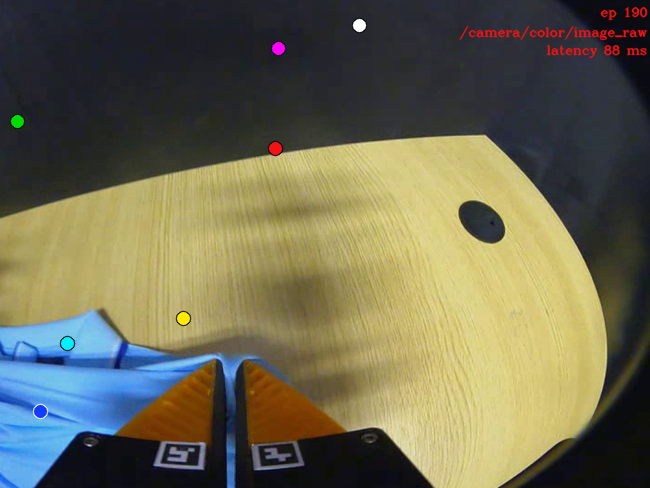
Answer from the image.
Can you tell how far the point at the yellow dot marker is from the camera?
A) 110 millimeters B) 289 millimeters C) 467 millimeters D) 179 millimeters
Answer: D) 179 millimeters
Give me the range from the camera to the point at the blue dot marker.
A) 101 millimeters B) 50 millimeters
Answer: A) 101 millimeters
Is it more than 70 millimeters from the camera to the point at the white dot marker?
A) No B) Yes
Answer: B) Yes
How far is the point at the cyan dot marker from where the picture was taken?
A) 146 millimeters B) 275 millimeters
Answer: A) 146 millimeters
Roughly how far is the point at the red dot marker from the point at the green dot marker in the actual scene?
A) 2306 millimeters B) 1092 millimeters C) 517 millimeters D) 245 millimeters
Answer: D) 245 millimeters
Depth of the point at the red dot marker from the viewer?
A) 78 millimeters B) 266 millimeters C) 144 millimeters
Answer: B) 266 millimeters
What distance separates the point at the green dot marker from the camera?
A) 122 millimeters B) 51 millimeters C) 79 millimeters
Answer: A) 122 millimeters
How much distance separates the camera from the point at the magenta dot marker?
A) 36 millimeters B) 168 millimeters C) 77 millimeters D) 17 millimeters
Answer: B) 168 millimeters
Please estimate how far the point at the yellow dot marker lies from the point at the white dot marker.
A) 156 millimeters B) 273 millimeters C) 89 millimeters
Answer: B) 273 millimeters
